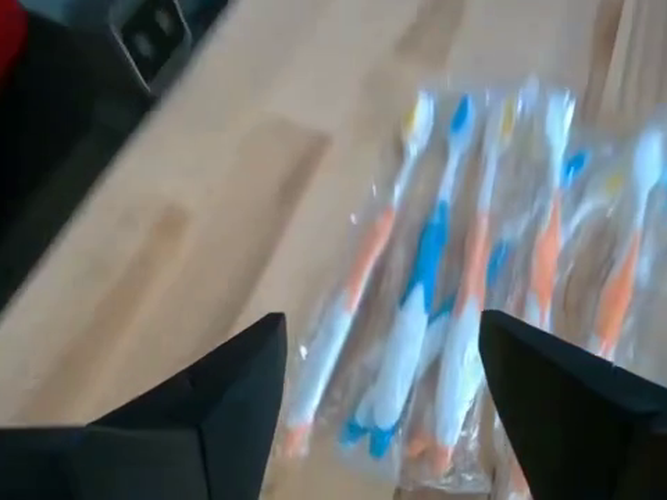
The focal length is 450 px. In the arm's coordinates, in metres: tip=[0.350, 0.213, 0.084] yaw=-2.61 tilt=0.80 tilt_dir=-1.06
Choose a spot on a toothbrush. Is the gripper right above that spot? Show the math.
Toothbrush: pixel (331, 335)
Spot straight below the gripper: (370, 378)
Error right in the picture ≈ -0.015 m
Error up in the picture ≈ 0.017 m
Picture right, in the arm's axes = (cos(yaw), sin(yaw)) = (cos(-2.61), sin(-2.61)) = (-0.862, -0.507)
Picture up, in the arm's axes = (-sin(yaw), cos(yaw)) = (0.507, -0.862)
Move = error right × picture right + error up × picture up = -0.015 × (-0.862, -0.507) + 0.017 × (0.507, -0.862) = (0.022, -0.007) m
New position = tip + move = (0.350, 0.213) + (0.022, -0.007) = (0.372, 0.206) m
Distance to move = √(0.022² + (-0.007)²) = 0.023 m
Lined up (within 0.02 m)? 0.023 ≥ 0.02, so no
